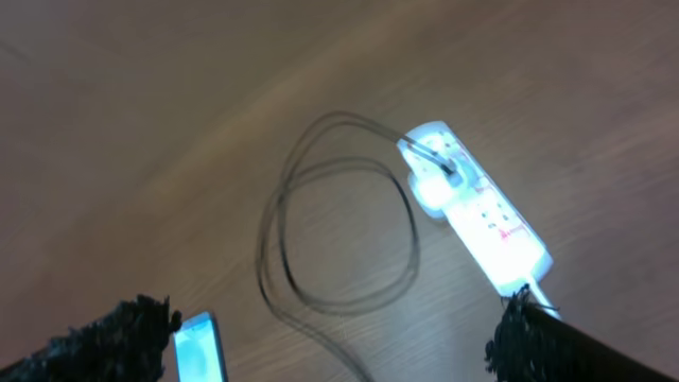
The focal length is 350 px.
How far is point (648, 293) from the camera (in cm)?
32.4
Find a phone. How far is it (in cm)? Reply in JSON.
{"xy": [196, 337], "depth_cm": 49.2}
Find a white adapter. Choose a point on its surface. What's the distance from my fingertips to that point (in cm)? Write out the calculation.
Where the fingertips would meet: at (335, 316), depth ≈ 9.5 cm
White adapter: at (460, 197), depth ≈ 36.6 cm
Forward = object depth - fingertip depth = 36.6 - 9.5 = 27.1 cm
Right of the fingertips ≈ 13.3 cm
Down from the fingertips ≈ -2.6 cm
Total distance = √(forward² + right² + down²) = √(27.1² + 13.3² + (-2.6)²) = 30.3 cm
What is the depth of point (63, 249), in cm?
68.5
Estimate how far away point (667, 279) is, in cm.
32.2
